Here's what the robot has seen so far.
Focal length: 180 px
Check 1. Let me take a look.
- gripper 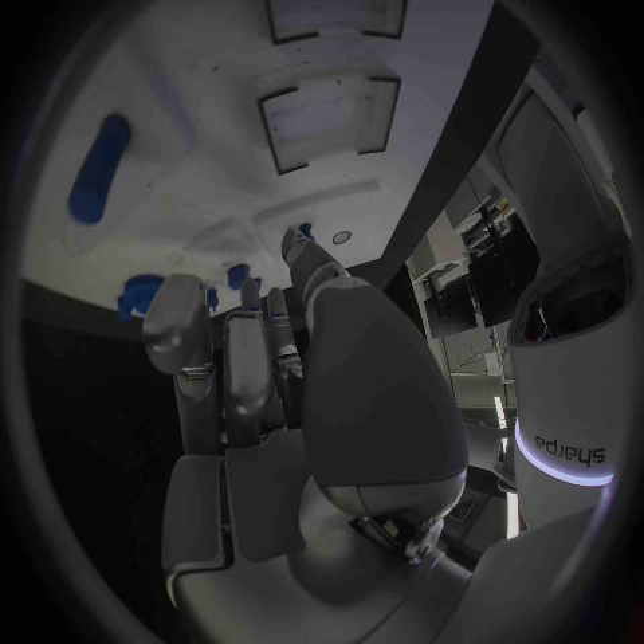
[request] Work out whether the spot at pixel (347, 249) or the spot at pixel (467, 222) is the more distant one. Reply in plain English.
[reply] Looks like the spot at pixel (467, 222).
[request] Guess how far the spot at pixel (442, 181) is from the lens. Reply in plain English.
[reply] It's roughly 15.3cm from the lens.
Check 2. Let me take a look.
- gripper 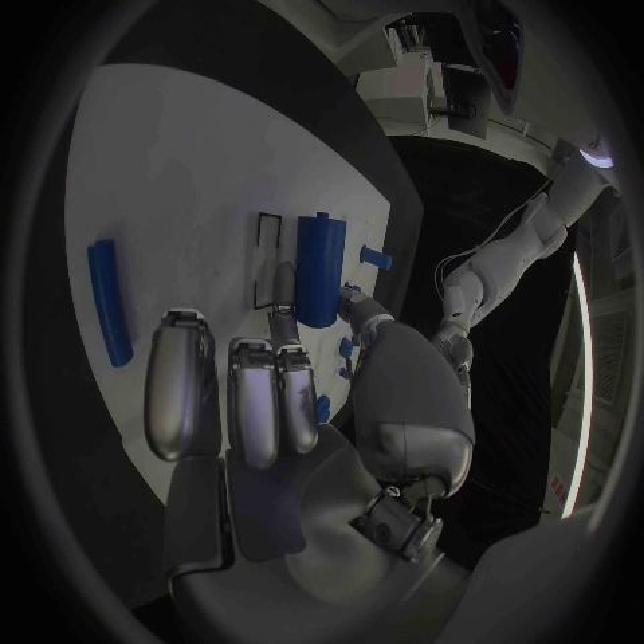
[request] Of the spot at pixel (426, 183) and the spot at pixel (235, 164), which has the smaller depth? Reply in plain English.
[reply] It looks like the spot at pixel (235, 164) is nearer.
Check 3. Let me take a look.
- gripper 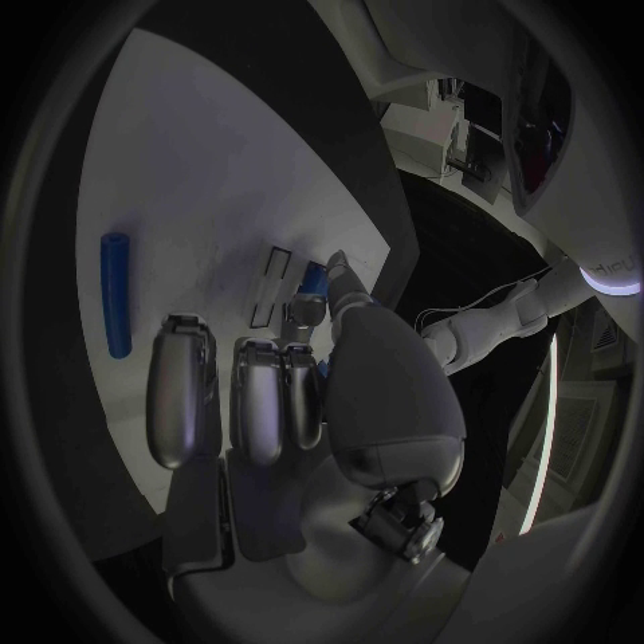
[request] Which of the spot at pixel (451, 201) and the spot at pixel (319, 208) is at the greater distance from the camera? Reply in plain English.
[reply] The spot at pixel (451, 201) is farther.
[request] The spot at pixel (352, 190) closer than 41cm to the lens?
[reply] yes
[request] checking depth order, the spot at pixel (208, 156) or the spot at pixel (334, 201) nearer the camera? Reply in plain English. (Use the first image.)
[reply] The spot at pixel (208, 156) is closest.
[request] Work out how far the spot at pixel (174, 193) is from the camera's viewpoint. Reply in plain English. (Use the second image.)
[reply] The spot at pixel (174, 193) sits about 7.4cm away.
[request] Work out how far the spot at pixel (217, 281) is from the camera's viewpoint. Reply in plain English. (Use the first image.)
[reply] The camera is 19.7cm from the spot at pixel (217, 281).
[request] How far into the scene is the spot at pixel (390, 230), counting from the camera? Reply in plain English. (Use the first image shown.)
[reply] The spot at pixel (390, 230) sits about 22.3cm away.
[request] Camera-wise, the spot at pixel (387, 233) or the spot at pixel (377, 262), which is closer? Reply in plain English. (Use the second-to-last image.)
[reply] The spot at pixel (377, 262) is closer.
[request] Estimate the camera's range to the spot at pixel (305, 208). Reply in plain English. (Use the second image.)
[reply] Somewhere near 15.3cm.
